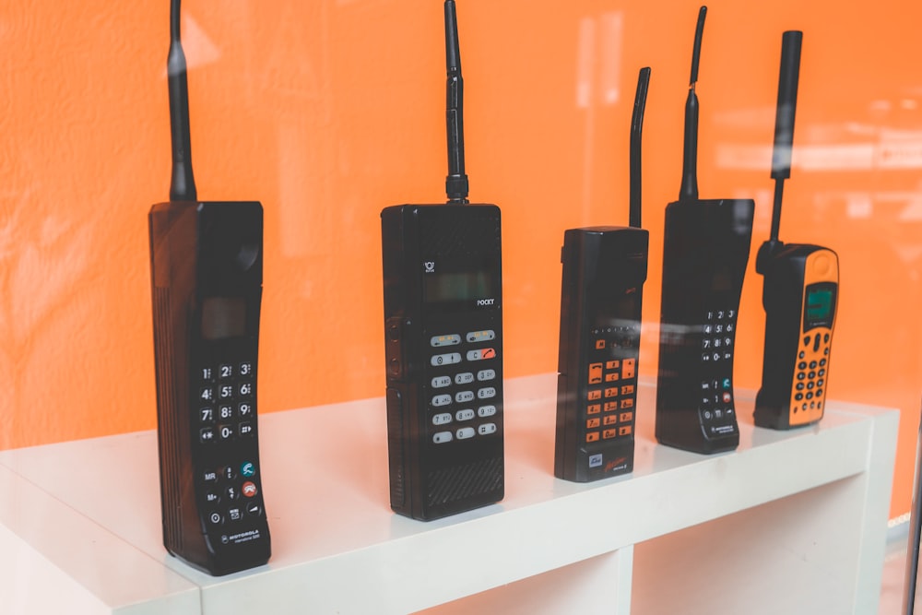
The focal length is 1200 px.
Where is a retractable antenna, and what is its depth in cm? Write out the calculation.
Location: (783, 137)
Endpoints: (762, 274), (794, 30)
Apparent size = √((794 - 762)² + (274 - 30)²) = 246 px
True size ≈ 21.3 cm
Distance from the camera = focal length · true size / apparent size = 1200 · 21.3 / 246 = 103.9 cm
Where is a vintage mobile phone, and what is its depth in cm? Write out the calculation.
Location: (700, 301)
Endpoints: (696, 449), (703, 6)
Apparent size = √((703 - 696)² + (449 - 6)²) = 443 px
True size ≈ 32.2 cm
Distance from the camera = focal length · true size / apparent size = 1200 · 32.2 / 443 = 87.2 cm
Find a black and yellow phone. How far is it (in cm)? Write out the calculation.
Location: (794, 290)
Endpoints: (791, 30), (797, 426)
Apparent size = √((797 - 791)² + (426 - 30)²) = 396 px
True size ≈ 31.3 cm
Distance from the camera = focal length · true size / apparent size = 1200 · 31.3 / 396 = 94.8 cm
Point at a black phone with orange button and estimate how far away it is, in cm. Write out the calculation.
Location: (601, 337)
Endpoints: (585, 480), (643, 68)
Apparent size = √((643 - 585)² + (480 - 68)²) = 416 px
True size ≈ 27.6 cm
Distance from the camera = focal length · true size / apparent size = 1200 · 27.6 / 416 = 79.6 cm
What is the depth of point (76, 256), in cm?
76.1
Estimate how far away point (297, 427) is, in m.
0.896
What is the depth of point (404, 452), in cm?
71.6
